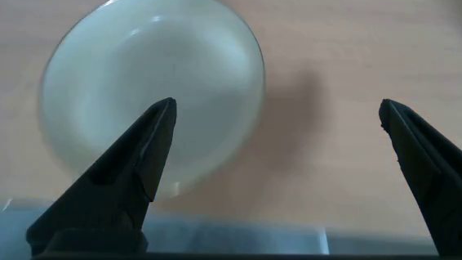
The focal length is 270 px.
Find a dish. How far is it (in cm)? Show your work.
Location: (155, 88)
Opposite edges: (47, 64), (257, 116)
Span in the image = sqrt((257 - 47)^2 + (116 - 64)^2) = 216 px
Actual span: about 14.9 cm
Distance = focal length * actual span / span in the image = 270 * 14.9 / 216 = 18.6 cm
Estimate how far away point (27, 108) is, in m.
0.180
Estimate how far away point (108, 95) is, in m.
0.184
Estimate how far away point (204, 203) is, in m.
0.159
